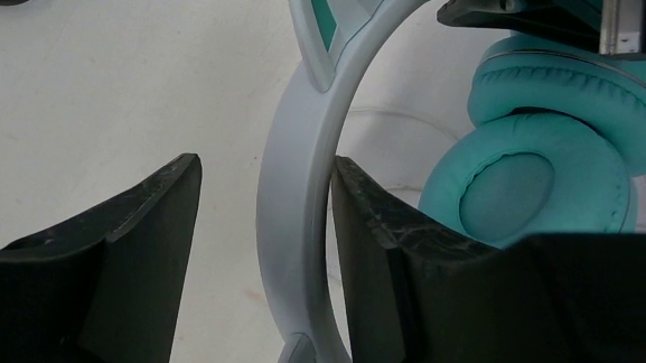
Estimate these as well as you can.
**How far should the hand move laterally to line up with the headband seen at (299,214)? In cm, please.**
1.1 cm right.

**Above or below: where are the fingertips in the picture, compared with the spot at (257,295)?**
Above.

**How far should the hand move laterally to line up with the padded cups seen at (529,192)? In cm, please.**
10.8 cm right.

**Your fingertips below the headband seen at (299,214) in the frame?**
No.

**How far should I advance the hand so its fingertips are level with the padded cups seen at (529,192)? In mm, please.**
8 mm.

